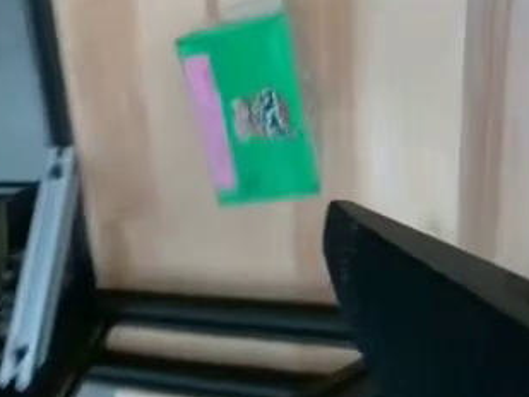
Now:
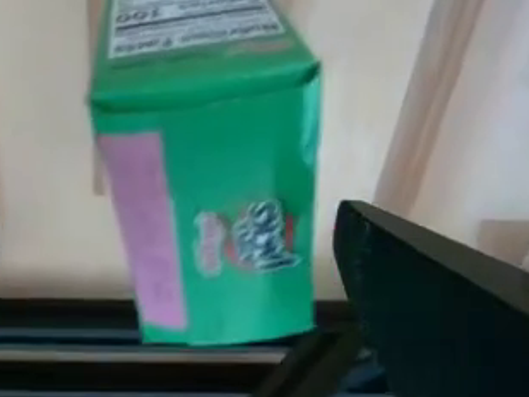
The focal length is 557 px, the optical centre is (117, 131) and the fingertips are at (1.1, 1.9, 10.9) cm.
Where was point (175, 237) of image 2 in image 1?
[222, 117]
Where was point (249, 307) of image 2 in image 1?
[271, 166]
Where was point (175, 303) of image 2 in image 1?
[228, 166]
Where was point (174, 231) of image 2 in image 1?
[221, 114]
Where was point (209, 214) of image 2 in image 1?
[238, 99]
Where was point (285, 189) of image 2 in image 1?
[273, 81]
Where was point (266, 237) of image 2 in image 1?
[270, 112]
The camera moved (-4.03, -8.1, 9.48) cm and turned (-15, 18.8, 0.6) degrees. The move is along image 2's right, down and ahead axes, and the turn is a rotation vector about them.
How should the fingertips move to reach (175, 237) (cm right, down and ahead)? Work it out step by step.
In image 1: (222, 117)
Lens distortion: small
Without the rotation = (222, 117) rotated by (15, -18.8, -0.6) degrees = (36, -34)
Parallax in y = -34 - 237 = -271 px
Pixels from centre = -34 - 131 = -165 px
Depth = (focal length * move down - pixels from centre * move ahead) / parallax = (557 * (-8.1) - (-165) * 9.48) / (-271) = (-4511.7 - (-1564.2)) / (-271) = -2947.5 / (-271) = 10.9 cm
Right of the camera = (x - centre x) * depth / focal length = (175 - 117) * 10.9 / 557 = 1.1 cm
Down from the camera = (y - centre y) * depth / focal length = (237 - 131) * 10.9 / 557 = 2.1 cm
From the fingertips = (right, down, depth) - fingertips = (1.1, 2.1, 10.9) - (1.1, 1.9, 10.9) = (0.0, 0.2, 0.0) cm
Would the fingertips close on that exact spot? yes
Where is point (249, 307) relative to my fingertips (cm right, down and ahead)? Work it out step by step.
In image 1: (271, 166)
Lens distortion: small
Without the rotation = (271, 166) rotated by (15, -18.8, -0.6) degrees = (84, 18)
Parallax in y = 18 - 307 = -289 px
Pixels from centre = 18 - 131 = -113 px
Depth = (focal length * move down - pixels from centre * move ahead) / parallax = (557 * (-8.1) - (-113) * 9.48) / (-289) = (-4511.7 - (-1071.24)) / (-289) = -3440.46 / (-289) = 11.9 cm
Right of the camera = (x - centre x) * depth / focal length = (249 - 117) * 11.9 / 557 = 2.8 cm
Down from the camera = (y - centre y) * depth / focal length = (307 - 131) * 11.9 / 557 = 3.8 cm
From the fingertips = (right, down, depth) - fingertips = (2.8, 3.8, 11.9) - (1.1, 1.9, 10.9) = (1.7, 1.9, 1.0) cm
Would the fingertips close on that exact spot? no
